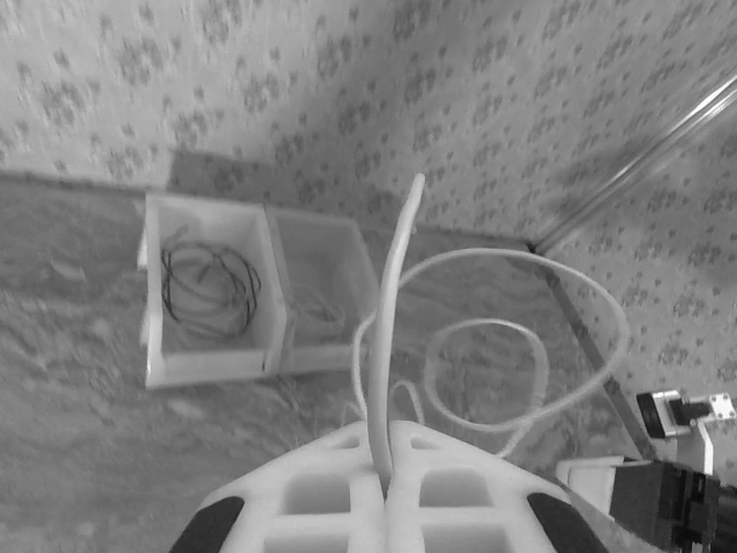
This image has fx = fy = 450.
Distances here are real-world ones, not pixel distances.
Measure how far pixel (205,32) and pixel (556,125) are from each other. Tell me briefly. Straight line: 0.496 m.
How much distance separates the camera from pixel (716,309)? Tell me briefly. Maybe 0.705 m.
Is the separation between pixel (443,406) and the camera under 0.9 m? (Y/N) Y
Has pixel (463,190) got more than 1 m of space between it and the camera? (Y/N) N
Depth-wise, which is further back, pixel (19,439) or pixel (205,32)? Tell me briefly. That's pixel (205,32).
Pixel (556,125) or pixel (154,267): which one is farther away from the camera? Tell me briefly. Pixel (556,125) is further away.
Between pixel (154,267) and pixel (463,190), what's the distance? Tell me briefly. About 0.496 m apart.
